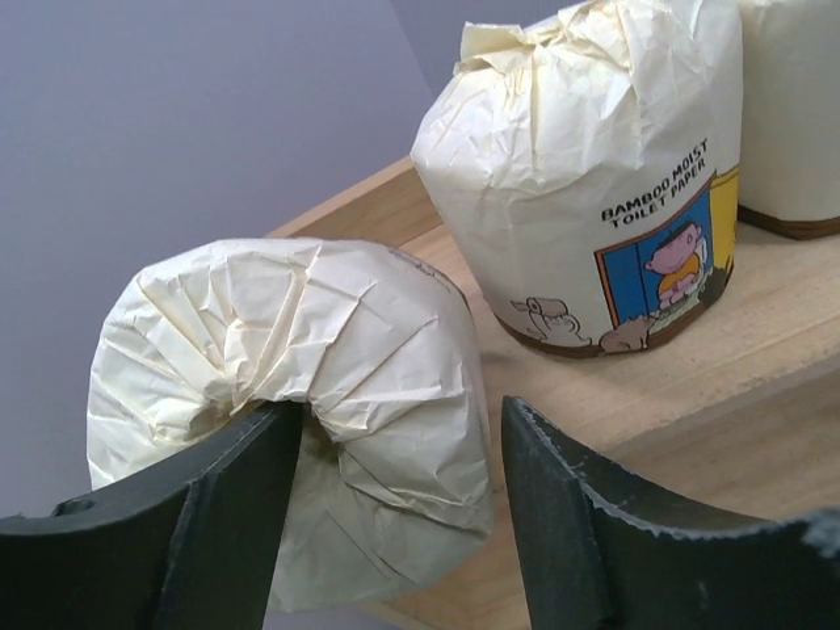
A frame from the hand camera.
> Hit the cream-wrapped roll at <575, 151> sideways toward the nearest side edge of the frame. Which way is that, left or right?
right
> If the bare white roll at <792, 42> started tipping sideways toward the cream-wrapped roll at <575, 151>, which side of the bare white roll at <792, 42>, left or right as the camera sees it, would need a brace?
left
> If you had to point to where the bare white roll at <792, 42> isn't, would you point left or right of centre?
left
